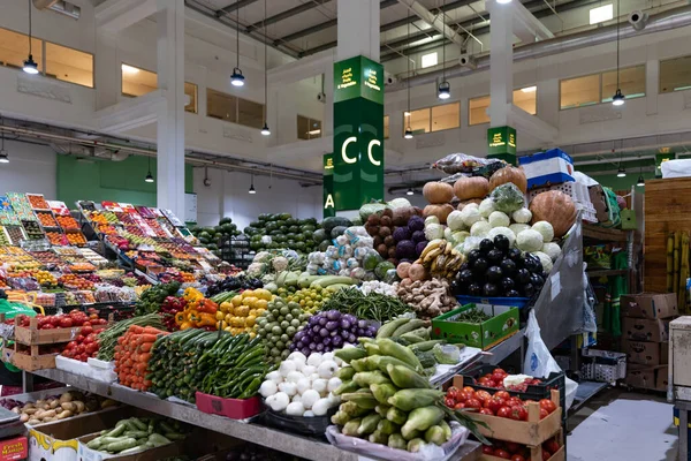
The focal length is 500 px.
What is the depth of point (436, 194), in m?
5.535
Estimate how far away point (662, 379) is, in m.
6.129
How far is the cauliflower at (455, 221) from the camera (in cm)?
490.6
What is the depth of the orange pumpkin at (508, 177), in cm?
503.9
